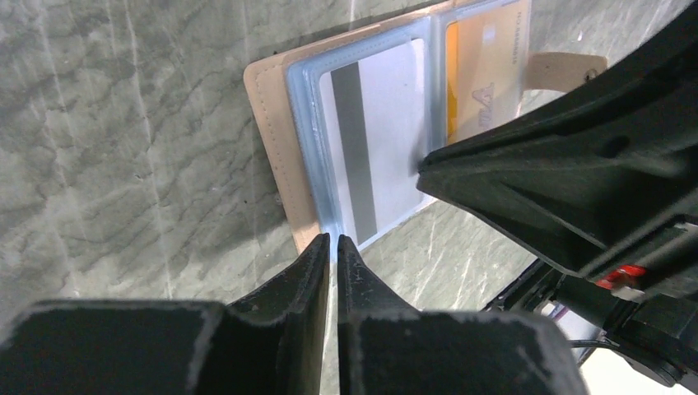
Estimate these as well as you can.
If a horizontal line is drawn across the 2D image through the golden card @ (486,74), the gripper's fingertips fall below it.
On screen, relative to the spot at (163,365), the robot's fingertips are higher.
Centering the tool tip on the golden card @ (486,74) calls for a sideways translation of 7.6cm right.
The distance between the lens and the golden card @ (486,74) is 18.1cm.
